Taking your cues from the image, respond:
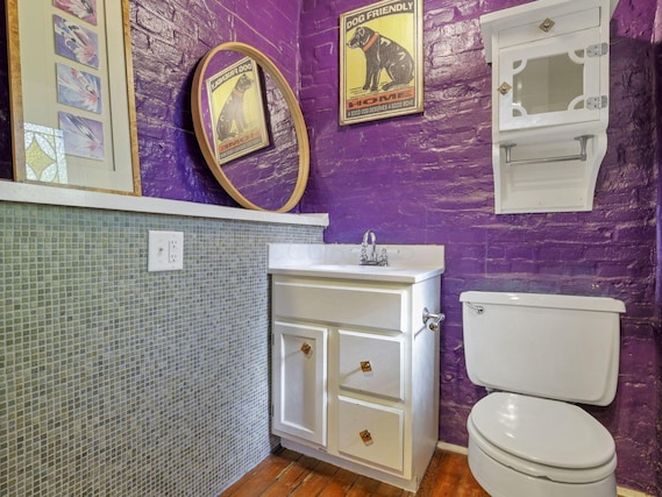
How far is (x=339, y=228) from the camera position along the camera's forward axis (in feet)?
6.21

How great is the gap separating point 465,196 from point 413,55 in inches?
30.2

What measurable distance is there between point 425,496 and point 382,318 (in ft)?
2.43

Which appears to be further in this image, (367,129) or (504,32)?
(367,129)

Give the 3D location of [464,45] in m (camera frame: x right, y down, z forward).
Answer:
(0.64, -0.96, 1.57)

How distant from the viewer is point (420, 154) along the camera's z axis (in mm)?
1662

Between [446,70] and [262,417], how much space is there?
6.11 ft

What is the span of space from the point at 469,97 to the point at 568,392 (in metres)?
1.32

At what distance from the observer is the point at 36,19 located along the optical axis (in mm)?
949

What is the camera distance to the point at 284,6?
75.5 inches

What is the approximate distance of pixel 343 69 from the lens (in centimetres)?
187

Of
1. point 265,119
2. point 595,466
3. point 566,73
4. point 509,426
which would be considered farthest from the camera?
point 265,119

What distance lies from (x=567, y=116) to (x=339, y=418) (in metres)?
1.47

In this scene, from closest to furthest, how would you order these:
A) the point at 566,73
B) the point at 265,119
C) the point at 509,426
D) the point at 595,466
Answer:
1. the point at 595,466
2. the point at 509,426
3. the point at 566,73
4. the point at 265,119

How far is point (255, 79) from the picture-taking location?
1.67 meters

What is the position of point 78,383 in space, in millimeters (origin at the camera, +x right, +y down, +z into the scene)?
(-693, 371, 942)

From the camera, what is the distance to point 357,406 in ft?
4.42

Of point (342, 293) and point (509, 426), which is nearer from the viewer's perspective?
point (509, 426)

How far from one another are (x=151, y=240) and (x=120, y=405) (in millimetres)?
510

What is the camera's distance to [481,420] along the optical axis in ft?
3.52

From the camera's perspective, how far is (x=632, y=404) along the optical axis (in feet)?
4.29

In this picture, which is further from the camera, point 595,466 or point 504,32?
point 504,32

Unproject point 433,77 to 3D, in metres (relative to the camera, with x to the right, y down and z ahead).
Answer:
(0.51, -0.84, 1.63)
